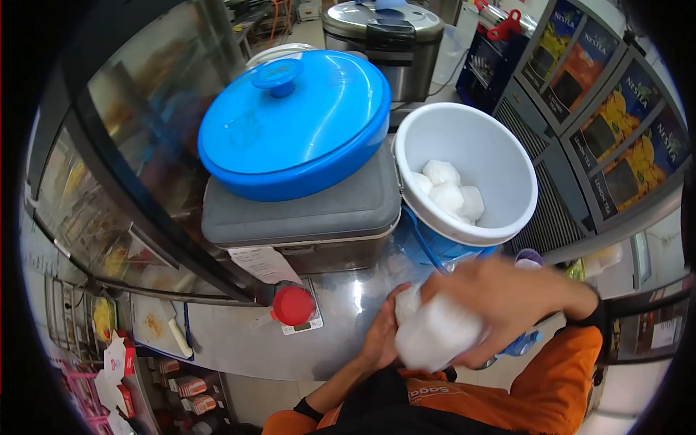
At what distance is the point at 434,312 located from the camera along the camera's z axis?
16.0cm

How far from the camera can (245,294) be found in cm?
36.4

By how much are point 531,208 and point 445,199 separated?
0.606 feet

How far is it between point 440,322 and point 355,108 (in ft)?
0.720

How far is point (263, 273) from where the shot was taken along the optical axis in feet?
1.028

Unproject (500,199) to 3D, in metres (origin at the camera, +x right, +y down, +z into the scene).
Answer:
(0.296, -0.041, 0.401)

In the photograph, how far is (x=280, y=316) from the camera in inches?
17.49

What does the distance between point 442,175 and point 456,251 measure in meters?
0.183

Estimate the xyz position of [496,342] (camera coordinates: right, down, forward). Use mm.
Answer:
(110, 100, 133)

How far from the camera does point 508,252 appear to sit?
1.872 ft

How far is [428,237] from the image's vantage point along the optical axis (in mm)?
333

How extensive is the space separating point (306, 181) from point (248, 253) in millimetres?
122

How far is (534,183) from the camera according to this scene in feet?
0.939

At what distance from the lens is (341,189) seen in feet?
0.745

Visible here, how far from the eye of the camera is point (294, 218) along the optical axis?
0.217 m

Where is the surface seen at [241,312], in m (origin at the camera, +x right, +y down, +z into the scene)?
(-0.310, 0.246, 0.483)
